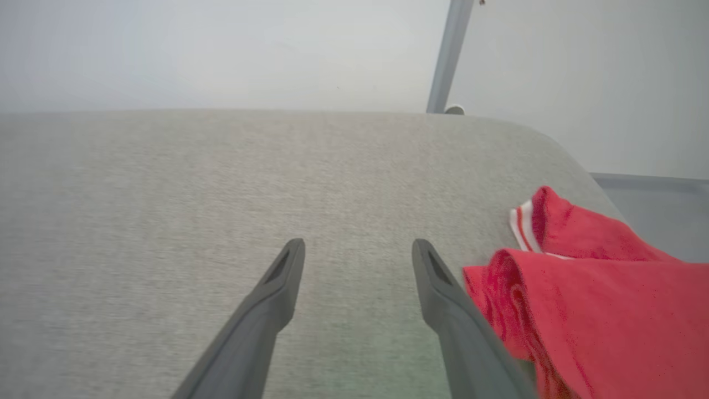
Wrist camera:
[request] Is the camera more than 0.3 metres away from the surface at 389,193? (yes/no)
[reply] No
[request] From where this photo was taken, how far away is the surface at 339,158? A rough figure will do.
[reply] ~0.25 metres
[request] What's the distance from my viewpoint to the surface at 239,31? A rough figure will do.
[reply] ~0.40 metres
